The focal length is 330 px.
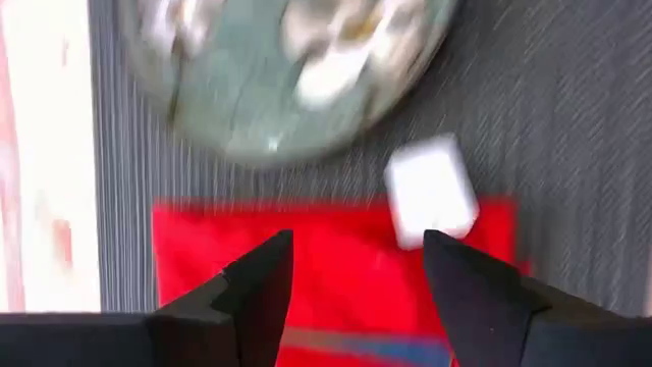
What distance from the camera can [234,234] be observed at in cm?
21.6

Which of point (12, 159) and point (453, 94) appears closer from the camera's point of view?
point (453, 94)

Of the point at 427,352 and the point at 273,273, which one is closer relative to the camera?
the point at 273,273

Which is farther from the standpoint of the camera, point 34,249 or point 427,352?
point 34,249

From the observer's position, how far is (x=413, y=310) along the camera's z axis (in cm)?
18.3

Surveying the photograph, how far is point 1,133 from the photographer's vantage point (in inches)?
11.19

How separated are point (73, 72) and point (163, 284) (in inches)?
7.03

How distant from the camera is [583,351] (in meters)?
0.048

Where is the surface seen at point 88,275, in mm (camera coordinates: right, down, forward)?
(-197, 73, 267)

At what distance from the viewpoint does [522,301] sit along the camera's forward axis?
0.062 meters

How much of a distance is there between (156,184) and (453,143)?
203mm

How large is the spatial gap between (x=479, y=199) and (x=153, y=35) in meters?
0.236

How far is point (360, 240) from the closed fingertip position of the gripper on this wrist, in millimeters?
80

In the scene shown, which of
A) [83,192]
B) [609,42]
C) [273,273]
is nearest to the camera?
[273,273]

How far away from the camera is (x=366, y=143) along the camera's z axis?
0.621 ft

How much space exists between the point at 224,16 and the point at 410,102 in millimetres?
129

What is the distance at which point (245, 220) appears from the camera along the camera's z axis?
0.214 meters

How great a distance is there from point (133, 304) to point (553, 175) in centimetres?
29.5

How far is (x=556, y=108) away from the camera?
0.160m

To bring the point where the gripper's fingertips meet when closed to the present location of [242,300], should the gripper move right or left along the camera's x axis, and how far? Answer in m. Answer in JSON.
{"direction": "left", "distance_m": 0.026}

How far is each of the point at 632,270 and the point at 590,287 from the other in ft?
0.064

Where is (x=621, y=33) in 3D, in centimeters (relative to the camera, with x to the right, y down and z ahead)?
(13.5, -7.1, 15.1)

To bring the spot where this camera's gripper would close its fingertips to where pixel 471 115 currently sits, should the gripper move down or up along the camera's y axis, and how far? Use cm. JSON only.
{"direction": "up", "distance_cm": 5.6}

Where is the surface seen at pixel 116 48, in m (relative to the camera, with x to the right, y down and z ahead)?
(-0.155, -0.101, 0.239)

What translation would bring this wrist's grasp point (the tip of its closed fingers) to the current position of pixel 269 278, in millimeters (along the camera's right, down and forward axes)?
(-24, 2, -34)

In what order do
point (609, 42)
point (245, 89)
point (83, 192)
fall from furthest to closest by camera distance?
1. point (83, 192)
2. point (245, 89)
3. point (609, 42)

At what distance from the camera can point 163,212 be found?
0.234 meters
